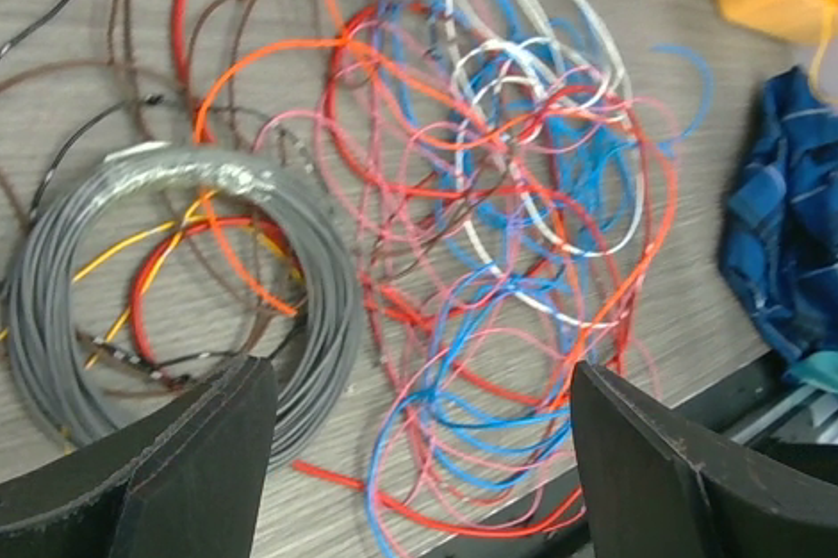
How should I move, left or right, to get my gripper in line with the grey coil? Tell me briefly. Left!
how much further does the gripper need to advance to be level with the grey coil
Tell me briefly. About 2.8 centimetres along the axis.
